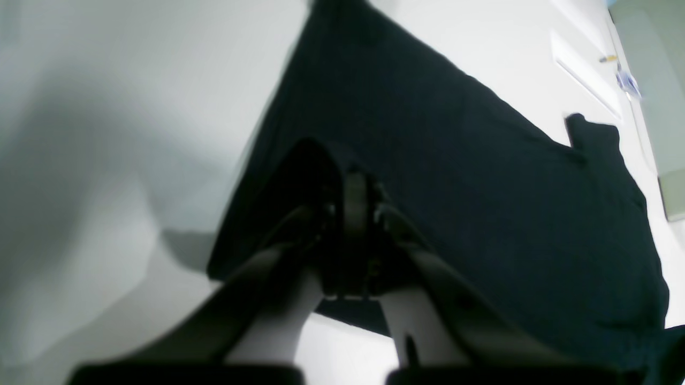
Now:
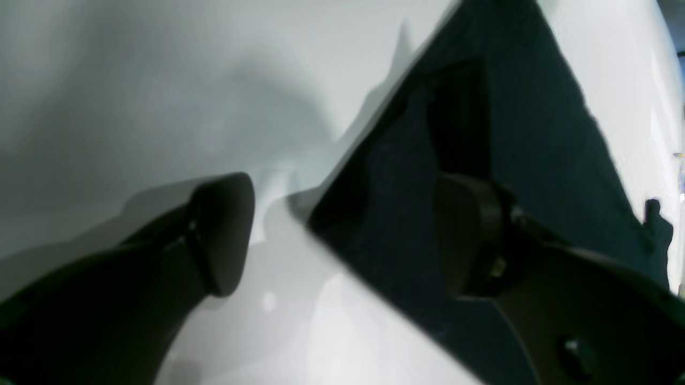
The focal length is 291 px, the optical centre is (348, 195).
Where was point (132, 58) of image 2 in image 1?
[39, 177]
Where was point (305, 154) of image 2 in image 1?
[192, 196]
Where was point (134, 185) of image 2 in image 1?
[64, 259]
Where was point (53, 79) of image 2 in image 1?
out of view
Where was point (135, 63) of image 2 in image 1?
[42, 180]
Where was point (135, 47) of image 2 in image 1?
[39, 169]
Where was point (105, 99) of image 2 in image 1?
[28, 210]
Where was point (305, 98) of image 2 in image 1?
[180, 155]
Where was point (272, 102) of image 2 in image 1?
[154, 168]
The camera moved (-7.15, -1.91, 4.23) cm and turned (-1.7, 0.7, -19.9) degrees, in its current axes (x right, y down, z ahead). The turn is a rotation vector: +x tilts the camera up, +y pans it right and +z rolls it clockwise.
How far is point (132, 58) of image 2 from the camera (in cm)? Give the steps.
Same point in image 1: (39, 177)
Lens distortion: too large to triangulate
Depth ≈ 10.3 cm
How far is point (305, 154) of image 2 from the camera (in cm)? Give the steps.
Same point in image 1: (192, 196)
Lens distortion: small
With the camera's turn undone = (192, 196) rotated by (1.7, -0.7, 19.9) degrees = (198, 133)
Disparity in x = 198 - 305 = -107 px
Pixels from centre = 198 - 348 = -150 px
Depth = (focal length · move right - pixels from centre · move ahead) / disparity = (291 · (-7.15) - (-150) · 4.23) / (-107) = (-2080.65 - (-634.5)) / (-107) = -1446.15 / (-107) = 13.5 cm
